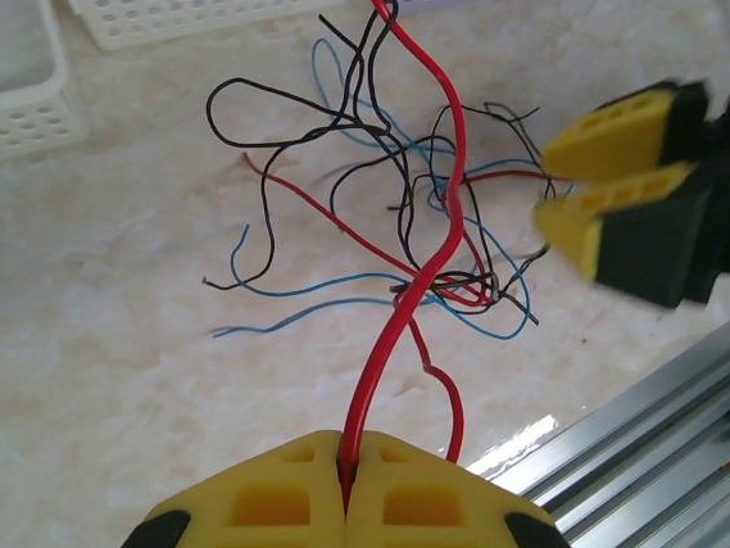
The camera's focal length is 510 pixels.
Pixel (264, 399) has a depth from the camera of 33.3 centimetres.
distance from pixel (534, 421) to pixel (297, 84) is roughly 30.8 centimetres
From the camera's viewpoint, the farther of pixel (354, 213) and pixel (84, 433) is pixel (354, 213).
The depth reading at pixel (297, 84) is 38.3 centimetres.
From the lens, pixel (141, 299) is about 32.8 centimetres away.
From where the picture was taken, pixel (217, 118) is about 36.4 centimetres away.
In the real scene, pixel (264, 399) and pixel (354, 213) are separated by 14.6 centimetres, point to point.
